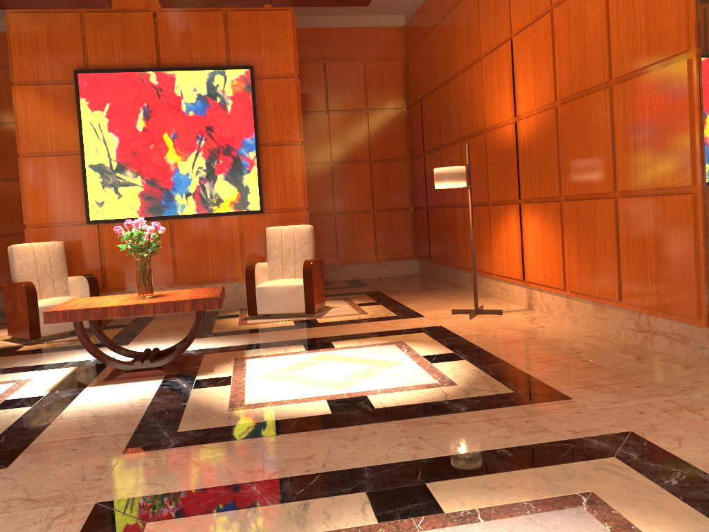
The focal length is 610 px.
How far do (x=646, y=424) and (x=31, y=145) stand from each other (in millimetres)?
6723

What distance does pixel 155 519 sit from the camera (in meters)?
2.22

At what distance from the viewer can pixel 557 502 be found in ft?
7.08

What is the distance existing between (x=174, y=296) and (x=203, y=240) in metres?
2.84

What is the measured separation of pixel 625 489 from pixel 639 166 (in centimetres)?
256

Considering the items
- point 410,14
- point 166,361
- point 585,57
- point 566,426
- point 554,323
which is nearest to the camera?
point 566,426

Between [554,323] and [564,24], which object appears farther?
[554,323]

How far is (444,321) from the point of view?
226 inches

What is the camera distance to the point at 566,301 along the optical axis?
17.5 feet

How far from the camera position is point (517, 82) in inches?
231

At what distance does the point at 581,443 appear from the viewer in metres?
2.66

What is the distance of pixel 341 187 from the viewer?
9718 mm

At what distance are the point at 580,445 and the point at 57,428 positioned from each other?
268cm

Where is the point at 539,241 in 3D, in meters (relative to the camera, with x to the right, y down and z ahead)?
(1.71, 0.00, 5.65)

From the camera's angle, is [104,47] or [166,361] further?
[104,47]

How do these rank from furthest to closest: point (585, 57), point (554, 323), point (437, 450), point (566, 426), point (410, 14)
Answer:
point (410, 14) → point (554, 323) → point (585, 57) → point (566, 426) → point (437, 450)

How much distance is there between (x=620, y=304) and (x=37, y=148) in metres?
6.22

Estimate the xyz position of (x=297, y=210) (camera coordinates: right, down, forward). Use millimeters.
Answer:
(-694, -379, 7454)

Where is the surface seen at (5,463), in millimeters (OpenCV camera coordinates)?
(-1635, 1037, 2871)

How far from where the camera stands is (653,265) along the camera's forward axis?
4071 millimetres

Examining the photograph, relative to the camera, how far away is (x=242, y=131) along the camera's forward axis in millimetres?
7233

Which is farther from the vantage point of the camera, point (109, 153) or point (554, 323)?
point (109, 153)

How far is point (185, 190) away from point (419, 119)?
3.83 m
